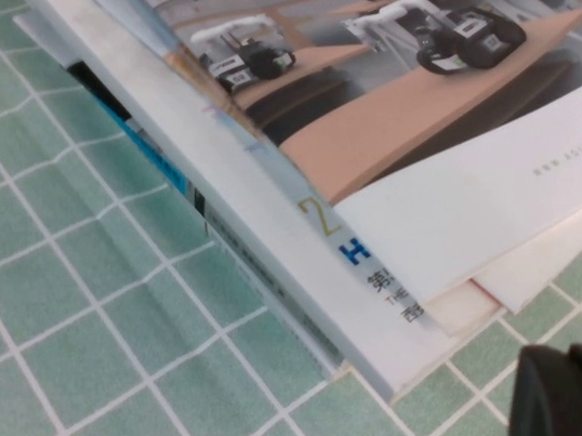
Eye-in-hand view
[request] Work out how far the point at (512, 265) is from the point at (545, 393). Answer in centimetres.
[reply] 12.7
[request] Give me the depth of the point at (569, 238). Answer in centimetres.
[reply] 22.7
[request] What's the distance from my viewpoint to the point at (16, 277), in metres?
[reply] 0.283
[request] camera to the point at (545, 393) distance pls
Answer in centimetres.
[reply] 9.4
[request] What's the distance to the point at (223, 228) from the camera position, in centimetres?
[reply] 25.8
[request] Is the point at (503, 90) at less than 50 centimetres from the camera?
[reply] yes
